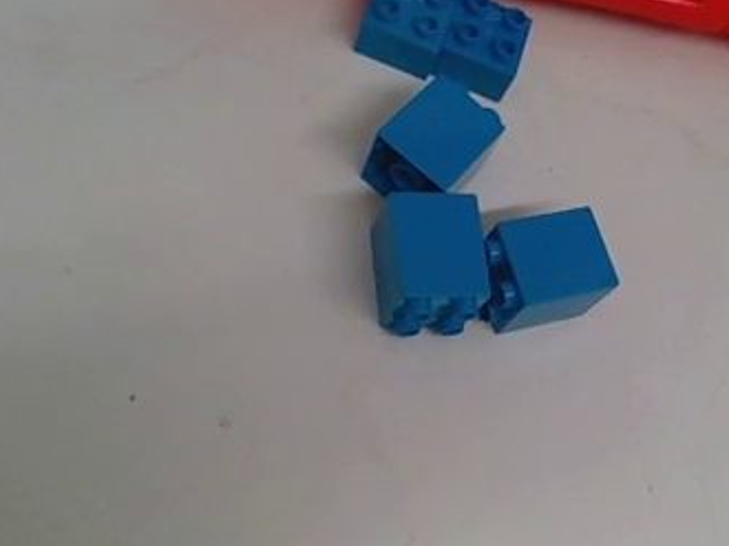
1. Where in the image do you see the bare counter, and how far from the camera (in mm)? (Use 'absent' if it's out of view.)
(71, 471), 273 mm
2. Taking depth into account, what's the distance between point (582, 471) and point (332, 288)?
Best guess: 112 mm.
